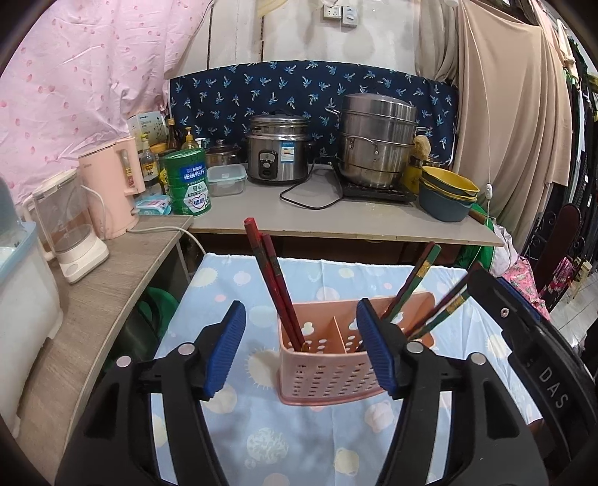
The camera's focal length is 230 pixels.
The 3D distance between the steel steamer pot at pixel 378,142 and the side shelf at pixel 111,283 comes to 32 in.
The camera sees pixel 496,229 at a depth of 30 in.
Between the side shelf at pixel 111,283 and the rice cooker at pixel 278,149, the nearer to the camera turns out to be the side shelf.
